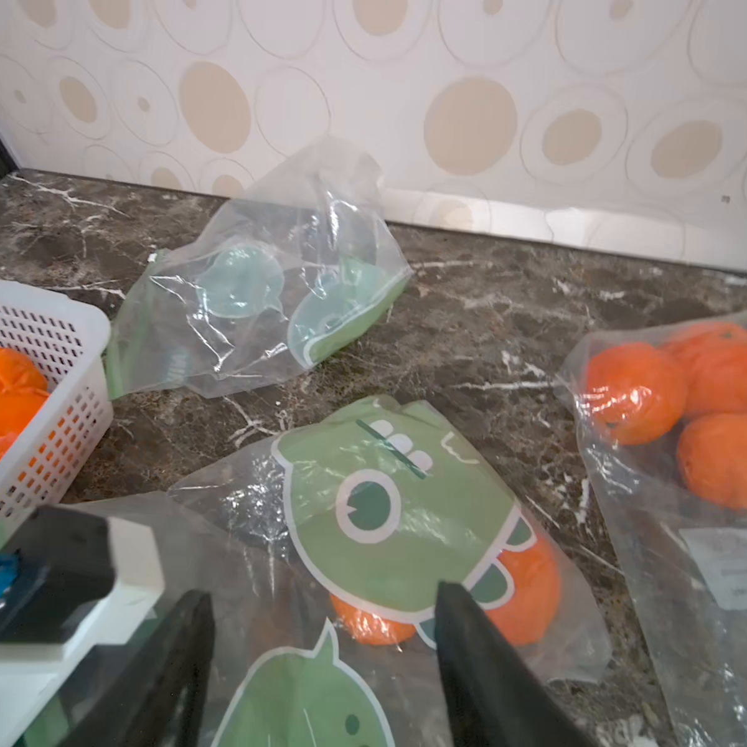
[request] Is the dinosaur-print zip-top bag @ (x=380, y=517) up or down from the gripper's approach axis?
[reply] down
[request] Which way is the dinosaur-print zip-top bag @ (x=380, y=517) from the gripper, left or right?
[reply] right
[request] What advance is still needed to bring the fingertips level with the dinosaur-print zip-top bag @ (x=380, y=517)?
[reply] 135 mm
